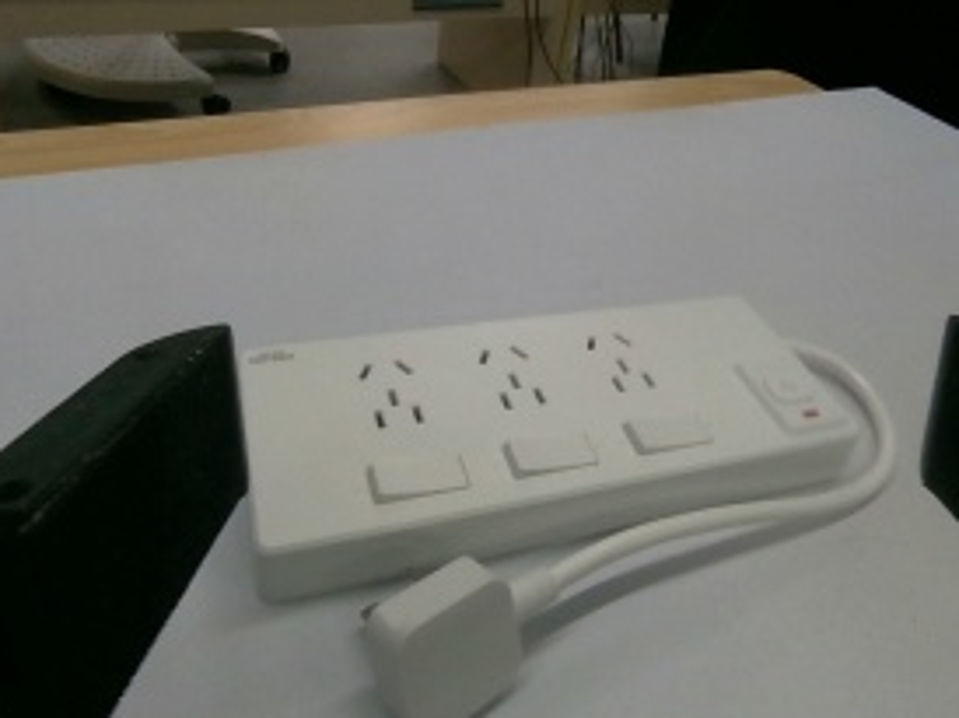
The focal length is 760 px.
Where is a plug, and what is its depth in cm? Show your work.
Location: (446, 642)
Endpoints: (379, 686), (513, 609)
Size in pixels = √((513 − 379)² + (686 − 609)²) = 155 px
True size ≈ 3.8 cm
Depth = focal length × true size ÷ size in pixels = 760 × 3.8 ÷ 155 = 18.6 cm
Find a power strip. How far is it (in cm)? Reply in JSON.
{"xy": [491, 439], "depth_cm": 24.9}
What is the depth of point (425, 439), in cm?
24.5
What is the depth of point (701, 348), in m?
0.303
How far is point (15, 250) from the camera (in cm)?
33.3
